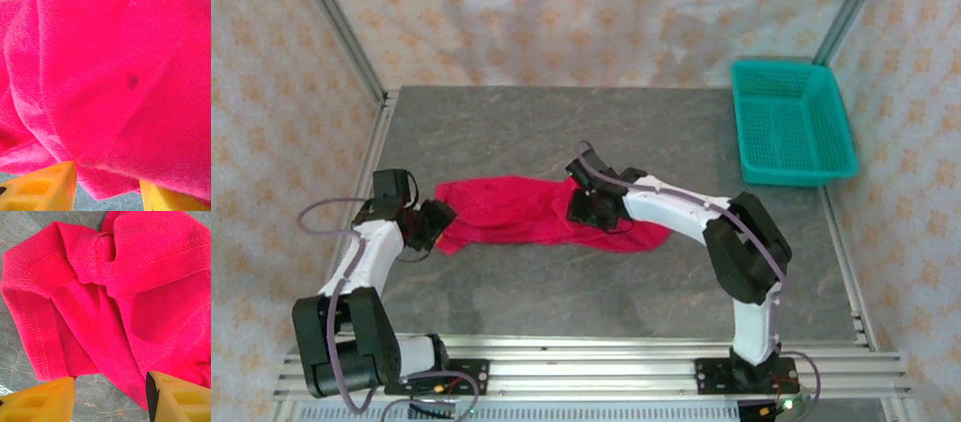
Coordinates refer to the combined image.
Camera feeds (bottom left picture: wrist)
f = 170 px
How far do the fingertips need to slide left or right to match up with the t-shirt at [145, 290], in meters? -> right by 0.021 m
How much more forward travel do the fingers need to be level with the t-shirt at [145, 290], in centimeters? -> roughly 3.0 cm
